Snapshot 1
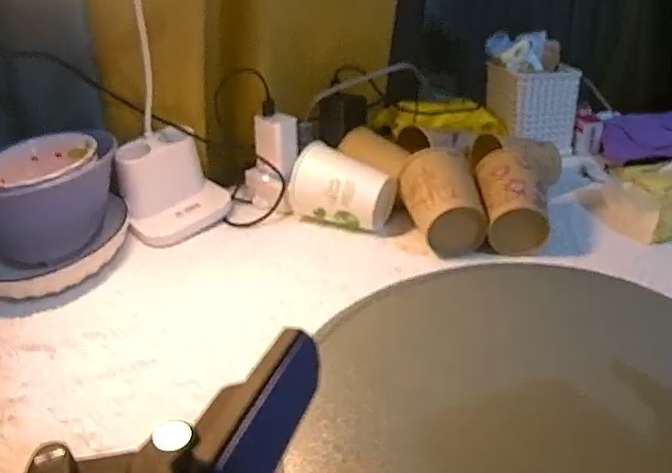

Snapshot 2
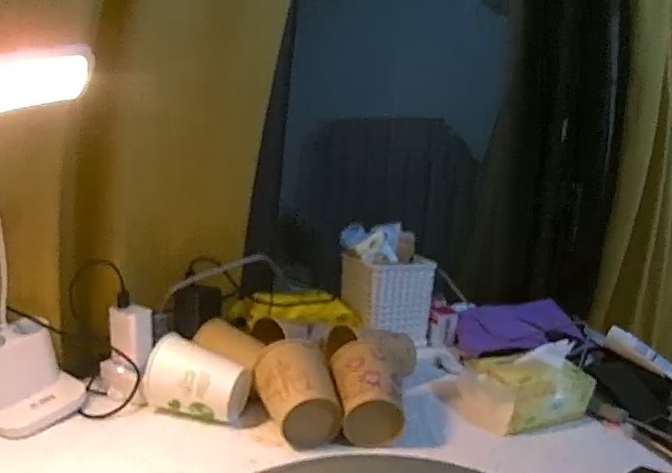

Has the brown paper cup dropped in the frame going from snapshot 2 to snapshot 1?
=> no
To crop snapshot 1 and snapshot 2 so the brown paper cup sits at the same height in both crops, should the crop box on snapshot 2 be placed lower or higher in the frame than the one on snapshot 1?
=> lower
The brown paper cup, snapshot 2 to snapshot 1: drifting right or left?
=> right
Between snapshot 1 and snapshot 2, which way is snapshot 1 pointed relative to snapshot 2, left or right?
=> left
